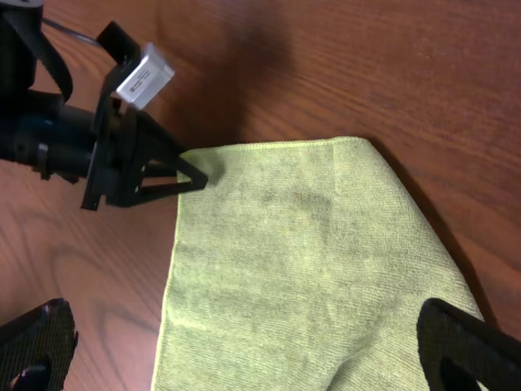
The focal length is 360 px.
How far forward, along the gripper's axis, is the green cloth located at x=313, y=263 from the tips of the jaws? Tell me briefly. Answer: About 16.7 centimeters.
For the green cloth located at x=313, y=263, what's the left/right correction for the gripper? Tell me briefly. Answer: My estimate is 5.7 centimeters to the right.
